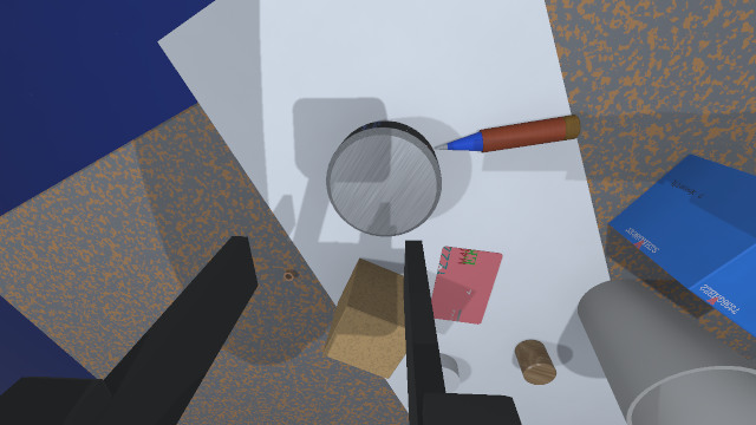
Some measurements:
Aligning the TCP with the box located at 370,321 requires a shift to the right.
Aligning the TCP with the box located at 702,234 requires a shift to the right.
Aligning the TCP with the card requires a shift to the right.
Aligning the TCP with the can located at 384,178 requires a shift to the right.
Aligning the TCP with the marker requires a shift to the right.
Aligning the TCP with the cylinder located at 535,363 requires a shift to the right.
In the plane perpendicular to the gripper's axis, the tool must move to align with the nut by 0.074 metres left and 0.124 metres down.
